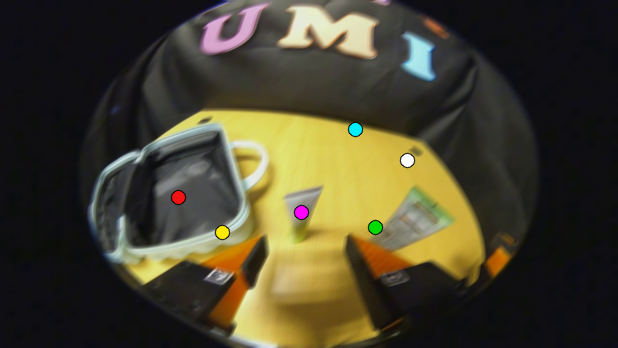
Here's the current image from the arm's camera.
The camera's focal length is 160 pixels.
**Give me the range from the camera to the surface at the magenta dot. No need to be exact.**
Around 0.16 m.

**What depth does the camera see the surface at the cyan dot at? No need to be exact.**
It's roughly 0.55 m from the lens.

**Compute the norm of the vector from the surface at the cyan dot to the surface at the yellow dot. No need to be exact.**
The distance is about 0.57 m.

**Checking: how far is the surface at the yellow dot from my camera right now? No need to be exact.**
It's 0.15 m away.

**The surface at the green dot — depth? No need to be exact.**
Estimated at 0.25 m.

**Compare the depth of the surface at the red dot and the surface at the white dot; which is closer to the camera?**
Looks like the surface at the red dot.

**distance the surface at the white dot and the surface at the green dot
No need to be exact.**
Close to 0.33 m.

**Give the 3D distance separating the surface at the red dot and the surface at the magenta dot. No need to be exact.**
Roughly 0.25 m.

